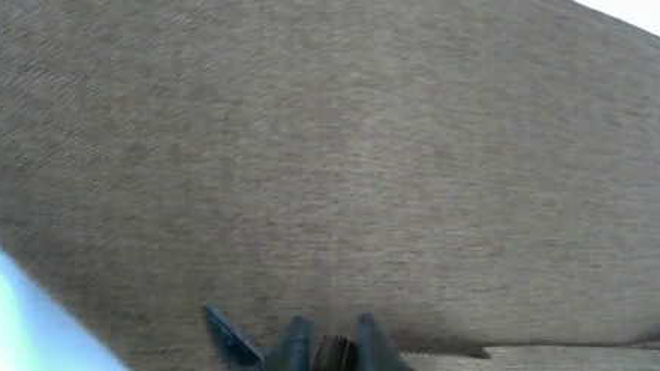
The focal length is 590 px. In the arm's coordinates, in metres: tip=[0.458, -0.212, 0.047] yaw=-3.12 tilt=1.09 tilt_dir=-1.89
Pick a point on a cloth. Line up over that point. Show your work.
Cloth: pixel (261, 105)
Spot straight below the gripper: (294, 327)
Offset right in the image: about -0.006 m
Offset up in the image: about 0.067 m
Image right, in the arm's axes = (cos(yaw), sin(yaw)) = (cos(-3.12), sin(-3.12)) = (-1.000, -0.022)
Image up, in the arm's axes = (-sin(yaw), cos(yaw)) = (0.022, -1.000)
Move = offset right * image right + offset up * image up = -0.006 * (-1.000, -0.022) + 0.067 * (0.022, -1.000) = (0.007, -0.067) m
New position = tip + move = (0.458, -0.212) + (0.007, -0.067) = (0.465, -0.279) m
Distance to move = sqrt(0.007^2 + (-0.067)^2) = 0.067 m
Lined up before moving (within 0.02 m)? 0.067 >= 0.02, so no
